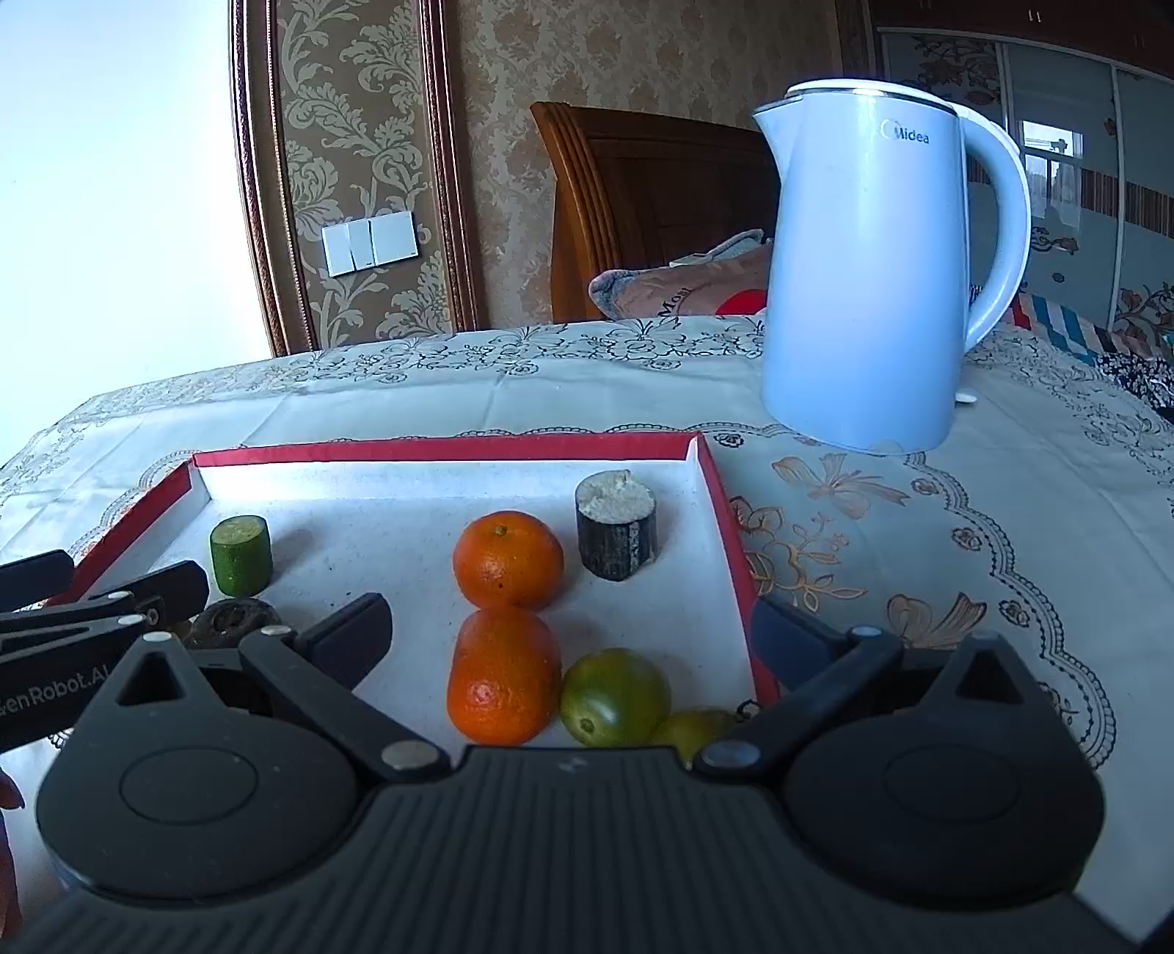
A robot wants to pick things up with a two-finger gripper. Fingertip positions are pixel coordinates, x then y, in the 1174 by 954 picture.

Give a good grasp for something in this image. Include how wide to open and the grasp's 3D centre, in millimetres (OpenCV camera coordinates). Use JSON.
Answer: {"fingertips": [[554, 545], [679, 541]], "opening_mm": 55, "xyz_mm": [20, 35, 239]}

